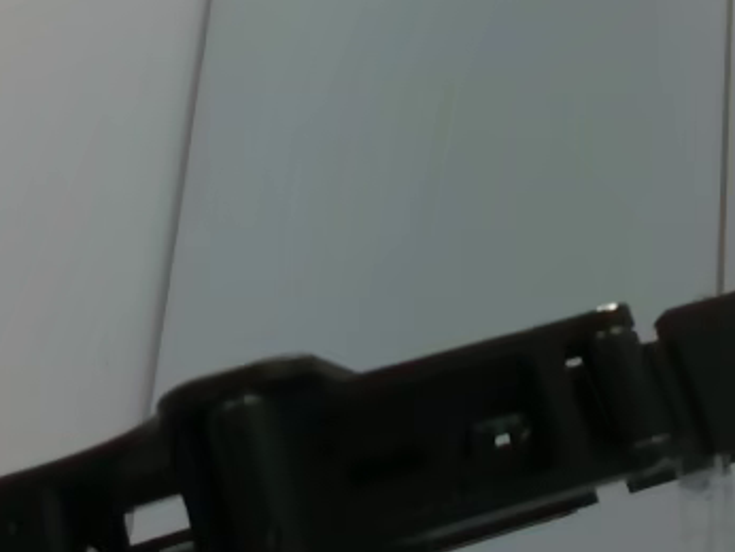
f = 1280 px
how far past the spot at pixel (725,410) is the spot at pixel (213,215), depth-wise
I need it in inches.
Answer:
The gap is 28.1 inches.
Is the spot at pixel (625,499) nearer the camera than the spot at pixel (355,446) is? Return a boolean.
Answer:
False
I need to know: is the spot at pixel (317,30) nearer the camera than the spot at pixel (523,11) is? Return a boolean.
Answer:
False
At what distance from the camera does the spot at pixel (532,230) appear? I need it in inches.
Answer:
Somewhere near 25.3 inches.
